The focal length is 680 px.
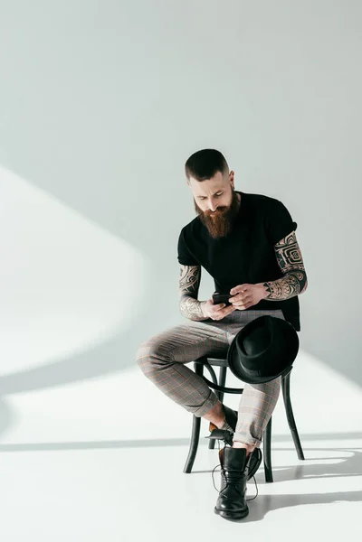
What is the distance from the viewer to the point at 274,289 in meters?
2.67

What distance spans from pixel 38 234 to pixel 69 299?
46cm

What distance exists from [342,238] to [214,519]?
7.40ft

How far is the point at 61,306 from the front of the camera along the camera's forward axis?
14.0ft

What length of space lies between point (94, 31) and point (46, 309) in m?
1.77

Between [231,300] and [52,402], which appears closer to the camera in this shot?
[231,300]

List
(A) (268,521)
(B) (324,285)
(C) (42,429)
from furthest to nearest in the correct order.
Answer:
(B) (324,285) → (C) (42,429) → (A) (268,521)

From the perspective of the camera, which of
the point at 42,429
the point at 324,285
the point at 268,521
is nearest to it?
the point at 268,521

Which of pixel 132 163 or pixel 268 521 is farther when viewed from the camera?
pixel 132 163

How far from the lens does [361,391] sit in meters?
4.01

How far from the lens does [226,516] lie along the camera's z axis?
2.32 meters

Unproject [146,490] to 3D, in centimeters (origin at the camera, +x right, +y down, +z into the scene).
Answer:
(-13, 85, 262)

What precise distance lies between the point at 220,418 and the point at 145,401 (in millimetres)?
1356

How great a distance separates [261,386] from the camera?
2521 millimetres

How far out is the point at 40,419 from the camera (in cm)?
367

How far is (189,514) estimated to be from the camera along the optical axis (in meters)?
2.38

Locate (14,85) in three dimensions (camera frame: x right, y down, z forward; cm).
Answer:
(-104, -117, 428)

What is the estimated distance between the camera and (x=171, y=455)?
10.1 ft

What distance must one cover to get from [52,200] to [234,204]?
178 centimetres

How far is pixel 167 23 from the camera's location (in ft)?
13.9

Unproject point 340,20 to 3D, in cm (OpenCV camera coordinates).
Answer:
(98, -154, 416)

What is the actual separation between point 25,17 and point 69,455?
2749 millimetres
